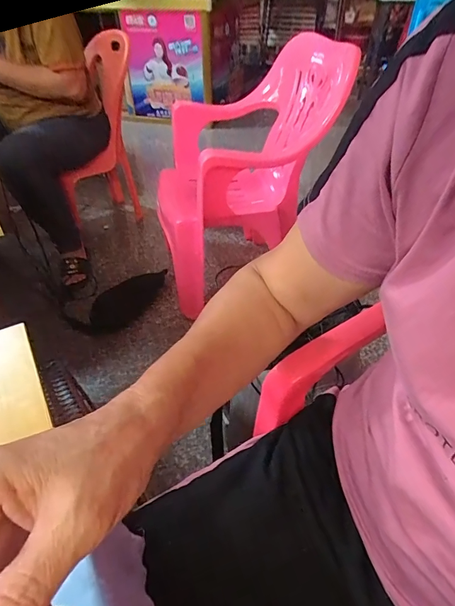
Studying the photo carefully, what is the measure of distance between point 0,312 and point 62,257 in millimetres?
260

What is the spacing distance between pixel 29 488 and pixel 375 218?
0.827 ft

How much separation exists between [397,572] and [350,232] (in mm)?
269

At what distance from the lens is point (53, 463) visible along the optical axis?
0.173 m

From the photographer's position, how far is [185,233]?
1.016 metres

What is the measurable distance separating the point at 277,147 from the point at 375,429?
0.970 meters

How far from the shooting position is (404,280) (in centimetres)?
25.2

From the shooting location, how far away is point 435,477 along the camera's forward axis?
0.873 feet

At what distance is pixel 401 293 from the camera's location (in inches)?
9.97

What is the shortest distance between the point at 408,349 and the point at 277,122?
3.332ft

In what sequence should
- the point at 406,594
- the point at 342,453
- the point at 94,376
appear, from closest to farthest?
the point at 406,594, the point at 342,453, the point at 94,376

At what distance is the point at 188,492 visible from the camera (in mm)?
414

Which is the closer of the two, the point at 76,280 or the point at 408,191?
the point at 408,191

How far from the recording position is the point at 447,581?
0.265 m

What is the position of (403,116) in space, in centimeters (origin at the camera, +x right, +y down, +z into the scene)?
(10.0, -10.6, 22.1)

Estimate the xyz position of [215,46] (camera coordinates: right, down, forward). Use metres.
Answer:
(-0.065, -1.441, 2.175)

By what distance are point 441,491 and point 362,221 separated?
0.191 m

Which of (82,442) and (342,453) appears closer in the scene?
(82,442)

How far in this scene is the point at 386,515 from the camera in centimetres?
30.8

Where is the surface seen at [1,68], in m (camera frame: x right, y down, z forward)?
(-0.709, -0.735, 1.216)

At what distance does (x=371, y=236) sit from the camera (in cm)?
27.7

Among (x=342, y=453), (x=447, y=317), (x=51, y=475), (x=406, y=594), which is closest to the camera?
(x=51, y=475)

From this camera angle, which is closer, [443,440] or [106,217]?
[443,440]
